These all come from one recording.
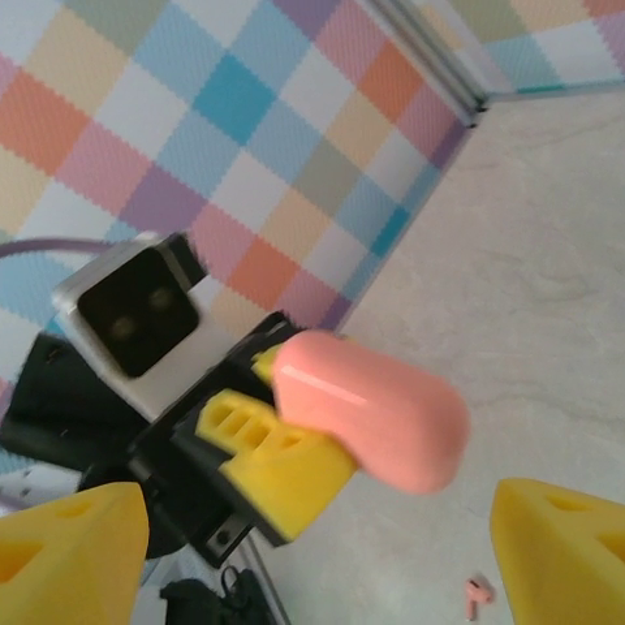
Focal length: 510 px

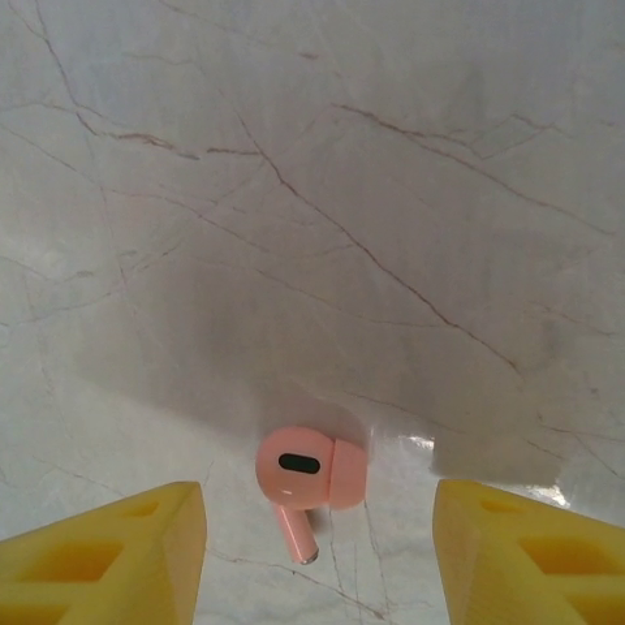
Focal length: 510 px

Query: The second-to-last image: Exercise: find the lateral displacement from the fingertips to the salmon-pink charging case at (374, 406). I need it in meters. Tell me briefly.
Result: That's 0.015 m to the right.
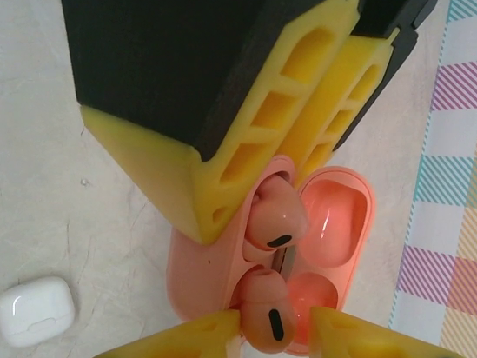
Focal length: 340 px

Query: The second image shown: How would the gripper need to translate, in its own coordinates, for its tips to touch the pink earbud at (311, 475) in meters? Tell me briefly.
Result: The pink earbud at (311, 475) is 0.001 m to the left, 0.005 m up and 0.003 m forward.
